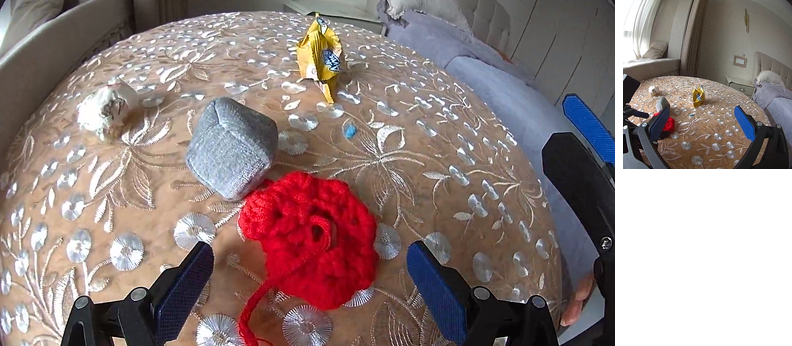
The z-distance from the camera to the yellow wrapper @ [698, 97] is 30.6 centimetres.
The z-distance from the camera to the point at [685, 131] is 18.4 centimetres.
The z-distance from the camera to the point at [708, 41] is 130.1 centimetres.
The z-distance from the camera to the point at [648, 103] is 24.4 centimetres.
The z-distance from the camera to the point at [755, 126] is 6.5 centimetres.
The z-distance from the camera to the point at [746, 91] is 116.7 centimetres.
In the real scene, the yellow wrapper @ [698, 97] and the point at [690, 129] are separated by 13.5 centimetres, point to point.
